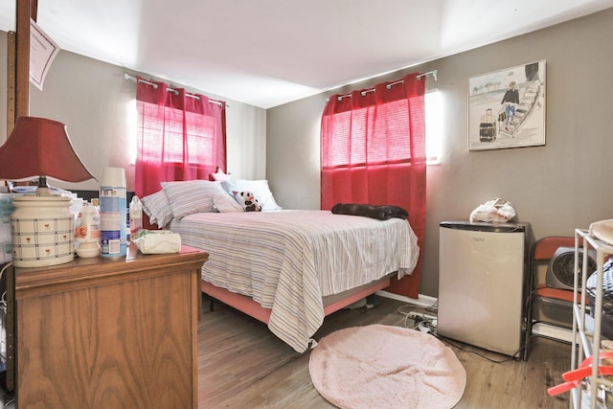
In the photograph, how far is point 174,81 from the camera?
328 centimetres

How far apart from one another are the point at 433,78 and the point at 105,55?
9.80ft

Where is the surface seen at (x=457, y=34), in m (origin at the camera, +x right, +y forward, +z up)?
(1.17, 2.29, 1.31)

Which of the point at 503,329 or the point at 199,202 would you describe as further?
the point at 199,202

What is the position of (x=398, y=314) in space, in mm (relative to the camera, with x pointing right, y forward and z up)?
(782, 2502, -932)

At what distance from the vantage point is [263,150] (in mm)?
4246

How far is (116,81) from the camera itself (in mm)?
2877

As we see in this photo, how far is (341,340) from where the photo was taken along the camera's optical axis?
1.99 metres

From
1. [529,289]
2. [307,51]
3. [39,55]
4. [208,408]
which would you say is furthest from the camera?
[307,51]

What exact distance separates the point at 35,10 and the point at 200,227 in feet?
5.09

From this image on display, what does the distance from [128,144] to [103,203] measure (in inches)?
101

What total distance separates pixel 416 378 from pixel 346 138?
2368 millimetres

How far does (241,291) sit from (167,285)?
1.12 m

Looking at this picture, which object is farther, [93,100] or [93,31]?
[93,100]

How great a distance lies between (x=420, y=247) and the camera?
2.74 meters

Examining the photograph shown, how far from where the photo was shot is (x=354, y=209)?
2.68 meters

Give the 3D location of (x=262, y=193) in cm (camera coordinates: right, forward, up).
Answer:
(-53, 362, 14)

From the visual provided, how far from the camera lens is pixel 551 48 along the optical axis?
84.0 inches

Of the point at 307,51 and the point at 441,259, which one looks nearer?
the point at 441,259

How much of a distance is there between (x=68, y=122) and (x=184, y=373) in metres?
2.72

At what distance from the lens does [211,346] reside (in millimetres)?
1913

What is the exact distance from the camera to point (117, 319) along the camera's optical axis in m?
0.77

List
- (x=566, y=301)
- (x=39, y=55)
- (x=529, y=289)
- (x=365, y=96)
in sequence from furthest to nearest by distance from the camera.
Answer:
(x=365, y=96) → (x=529, y=289) → (x=566, y=301) → (x=39, y=55)
